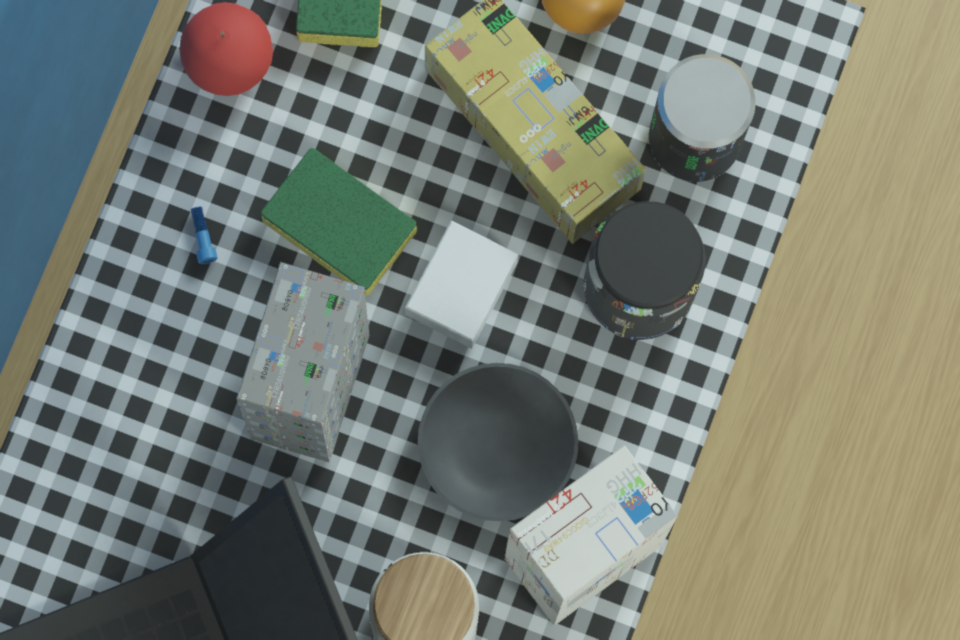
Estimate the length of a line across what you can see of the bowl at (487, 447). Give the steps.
Real size ≈ 12.2 cm
Edge pixels: (434, 487), (561, 394)
Size in pixels = √((561 − 434)² + (487 − 394)²) = 157 px
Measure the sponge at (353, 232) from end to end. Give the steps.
Real size ≈ 10.6 cm
Edge pixels: (284, 182), (393, 261)
Size in pixels = √((393 − 284)² + (261 − 182)²) = 135 px
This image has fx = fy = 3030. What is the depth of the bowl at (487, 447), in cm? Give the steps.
Distance from the camera = focal length × real size / size in pixels = 3030 × 12.2 / 157 = 235.5 cm
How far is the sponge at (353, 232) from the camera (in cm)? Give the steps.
Distance from the camera = focal length × real size / size in pixels = 3030 × 10.6 / 135 = 237.9 cm
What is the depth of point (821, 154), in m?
3.099
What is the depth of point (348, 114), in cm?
239.9
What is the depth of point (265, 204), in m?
2.383
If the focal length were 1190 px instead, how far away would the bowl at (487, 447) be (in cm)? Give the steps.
Distance from the camera = focal length × real size / size in pixels = 1190 × 12.2 / 157 = 92.5 cm
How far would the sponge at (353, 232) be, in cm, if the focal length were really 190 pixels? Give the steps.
Distance from the camera = focal length × real size / size in pixels = 190 × 10.6 / 135 = 14.9 cm
